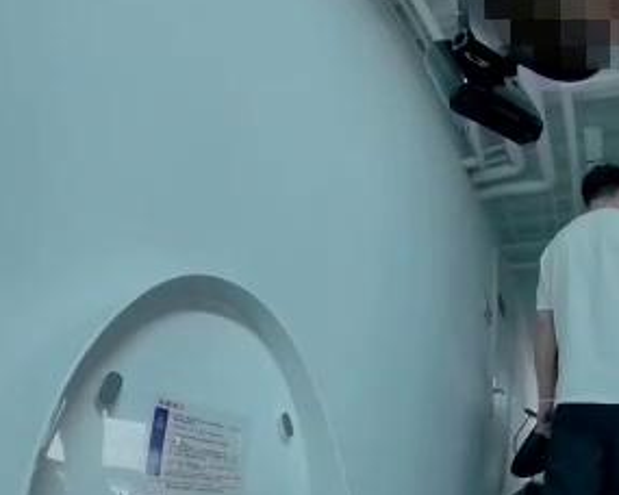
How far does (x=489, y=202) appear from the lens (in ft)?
8.172

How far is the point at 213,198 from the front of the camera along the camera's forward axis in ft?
1.816

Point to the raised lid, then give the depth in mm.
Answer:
(177, 446), 318 mm

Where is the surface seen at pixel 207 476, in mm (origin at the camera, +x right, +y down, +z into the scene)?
(-133, 266, 321)

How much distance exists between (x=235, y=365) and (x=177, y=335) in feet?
0.319

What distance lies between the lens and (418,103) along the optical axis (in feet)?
5.115

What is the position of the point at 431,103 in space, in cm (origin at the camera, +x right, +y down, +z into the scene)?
(61.0, -79.0, 173.8)

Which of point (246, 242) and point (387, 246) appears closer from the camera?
point (246, 242)

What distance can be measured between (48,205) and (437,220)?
136.8 centimetres

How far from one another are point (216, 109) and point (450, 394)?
1321 millimetres

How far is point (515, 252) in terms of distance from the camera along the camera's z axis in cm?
284.0

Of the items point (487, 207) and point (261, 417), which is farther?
point (487, 207)

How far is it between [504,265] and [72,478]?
3254mm

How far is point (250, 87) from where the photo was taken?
695mm

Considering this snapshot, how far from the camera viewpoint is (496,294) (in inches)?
90.61

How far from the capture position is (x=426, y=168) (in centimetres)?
144.5

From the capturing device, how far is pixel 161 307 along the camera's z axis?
388 millimetres

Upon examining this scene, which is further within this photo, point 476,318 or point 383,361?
point 476,318
